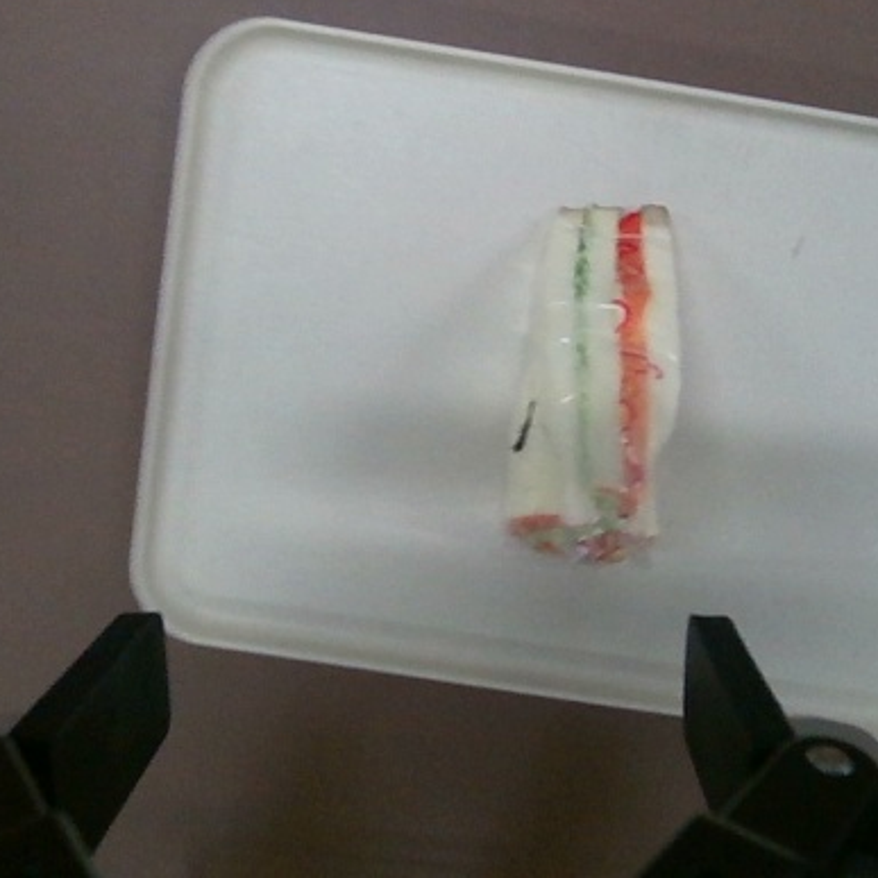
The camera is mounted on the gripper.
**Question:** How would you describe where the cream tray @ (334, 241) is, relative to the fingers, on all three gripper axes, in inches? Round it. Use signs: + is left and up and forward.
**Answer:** +2, +2, +9

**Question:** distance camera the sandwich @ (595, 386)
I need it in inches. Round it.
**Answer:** 13

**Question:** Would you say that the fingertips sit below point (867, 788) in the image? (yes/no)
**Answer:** No

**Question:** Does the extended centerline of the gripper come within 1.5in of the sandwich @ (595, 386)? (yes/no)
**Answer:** No

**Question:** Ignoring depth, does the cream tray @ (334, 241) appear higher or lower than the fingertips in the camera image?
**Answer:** Higher

